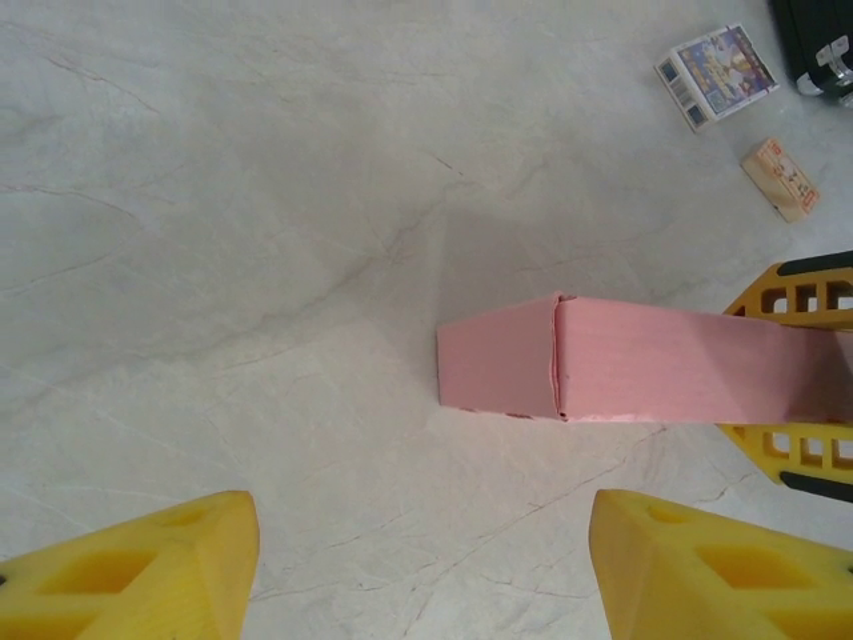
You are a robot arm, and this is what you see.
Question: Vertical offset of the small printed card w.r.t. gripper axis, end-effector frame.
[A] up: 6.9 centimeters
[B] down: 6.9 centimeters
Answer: A

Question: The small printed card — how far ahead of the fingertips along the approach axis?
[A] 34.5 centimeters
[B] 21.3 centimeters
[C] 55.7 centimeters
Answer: A

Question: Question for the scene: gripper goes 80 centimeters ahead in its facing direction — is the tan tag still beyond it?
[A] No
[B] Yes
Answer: A

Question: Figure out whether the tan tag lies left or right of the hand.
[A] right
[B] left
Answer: A

